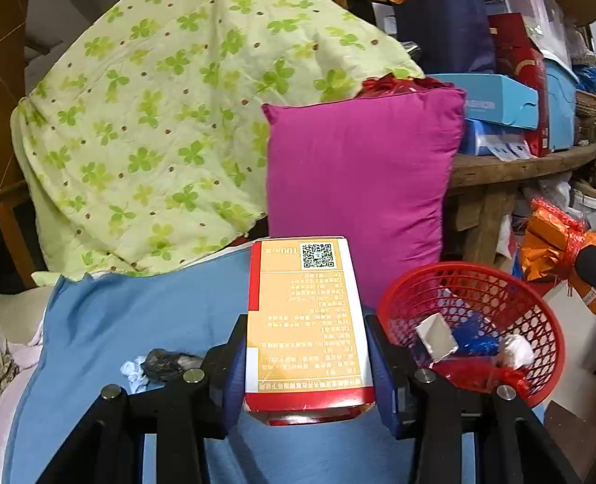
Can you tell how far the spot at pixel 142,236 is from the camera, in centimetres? 83.4
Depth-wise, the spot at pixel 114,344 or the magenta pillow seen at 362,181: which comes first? magenta pillow seen at 362,181
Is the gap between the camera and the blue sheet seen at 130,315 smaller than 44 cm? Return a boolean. false
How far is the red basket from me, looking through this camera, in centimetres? 27.3
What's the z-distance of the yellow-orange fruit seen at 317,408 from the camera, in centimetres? yellow-orange fruit not visible
